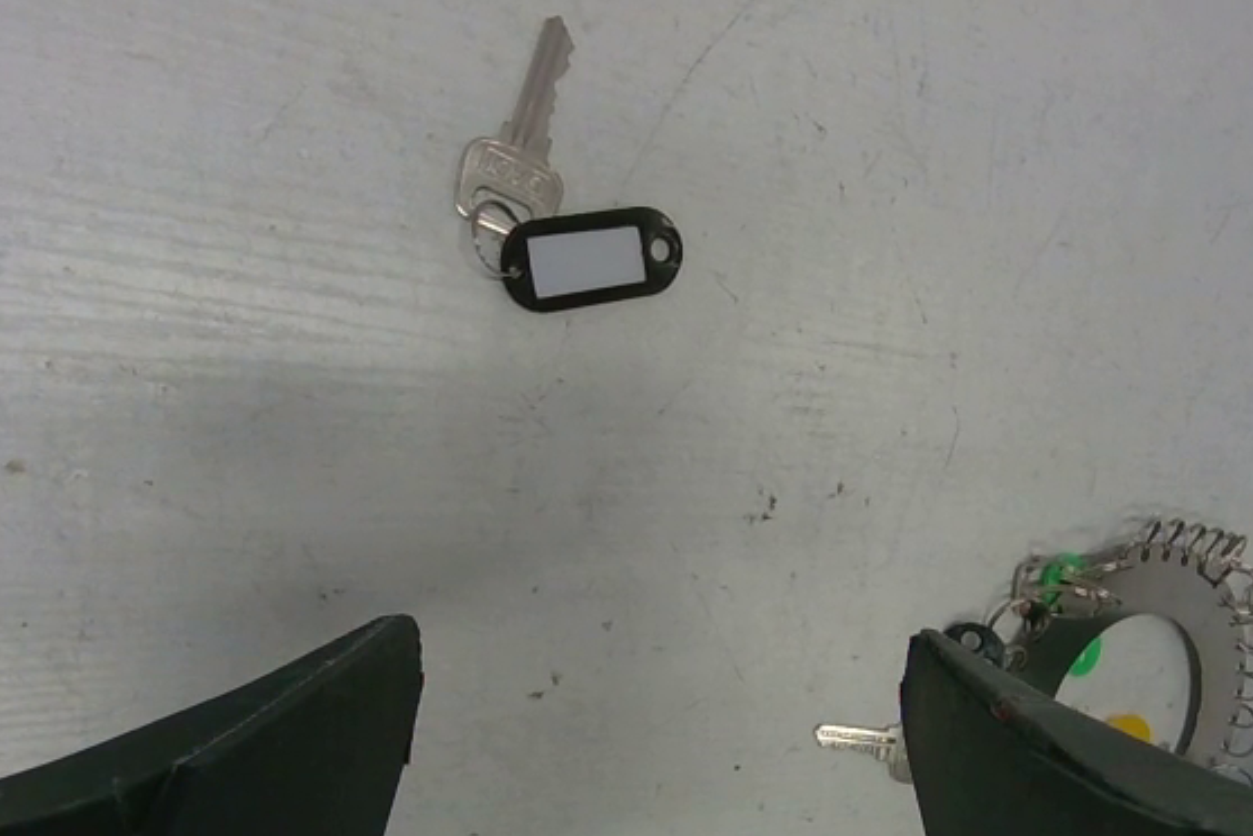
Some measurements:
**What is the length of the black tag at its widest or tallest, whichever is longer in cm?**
I'd put the black tag at 4.7 cm.

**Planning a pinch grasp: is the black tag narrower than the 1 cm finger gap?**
No.

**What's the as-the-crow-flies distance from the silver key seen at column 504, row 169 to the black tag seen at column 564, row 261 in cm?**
Roughly 2.5 cm.

